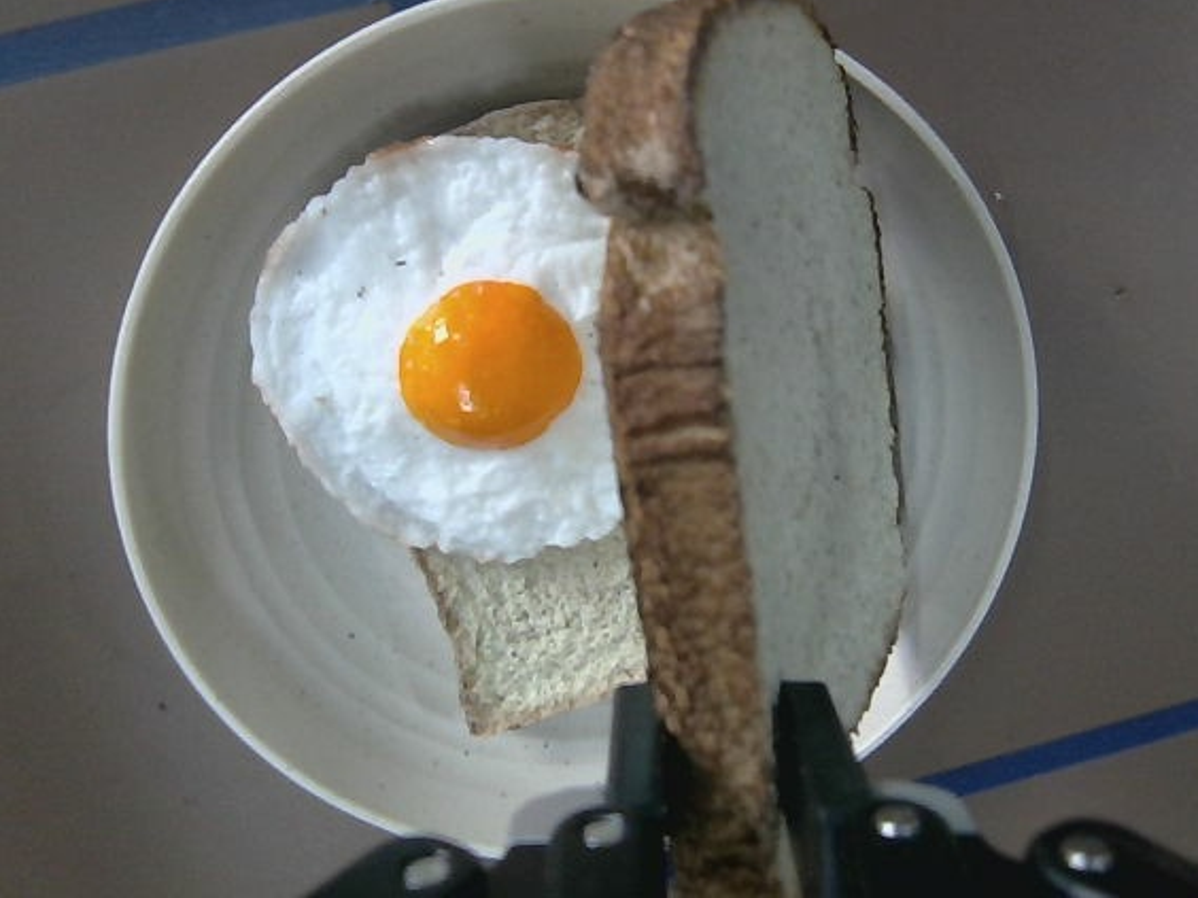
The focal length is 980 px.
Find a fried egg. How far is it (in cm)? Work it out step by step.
Position in the image: (474, 366)
Opposite edges: (421, 140), (440, 549)
Size in the image = √((440 − 421)² + (549 − 140)²) = 409 px
Physical size ≈ 8.7 cm
Depth = focal length × physical size / size in the image = 980 × 8.7 / 409 = 20.8 cm
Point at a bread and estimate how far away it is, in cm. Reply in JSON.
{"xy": [791, 344], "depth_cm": 15.8}
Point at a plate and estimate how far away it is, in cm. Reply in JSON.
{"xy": [219, 663], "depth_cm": 21.4}
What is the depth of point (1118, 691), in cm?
27.5
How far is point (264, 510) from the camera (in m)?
0.224
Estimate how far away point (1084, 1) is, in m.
0.226
